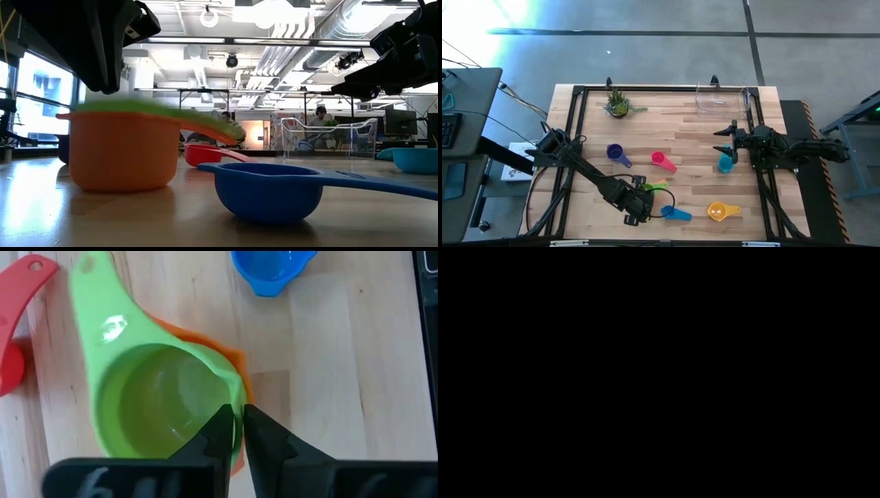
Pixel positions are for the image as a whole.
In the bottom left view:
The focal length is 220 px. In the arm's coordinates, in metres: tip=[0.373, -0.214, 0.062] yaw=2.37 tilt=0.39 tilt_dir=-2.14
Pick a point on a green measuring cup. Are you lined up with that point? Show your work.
Green measuring cup: pixel (158, 409)
Spot straight below the gripper: (240, 402)
Error right in the image ≈ -0.051 m
Error up in the image ≈ -0.001 m
Image right, in the arm's axes = (cos(yaw), sin(yaw)) = (cos(2.37), sin(2.37)) = (-0.717, 0.697)
Image up, in the arm's axes = (-sin(yaw), cos(yaw)) = (-0.697, -0.717)
Move = error right × image right + error up × image up = -0.051 × (-0.717, 0.697) + (-0.001) × (-0.697, -0.717) = (0.037, -0.035) m
Goal = tip + move = (0.373, -0.214) + (0.037, -0.035) = (0.410, -0.249) m
Length of the move = √(0.037² + (-0.035)²) = 0.051 m
Lined up (within 0.02 m)? 0.051 ≥ 0.02, so no
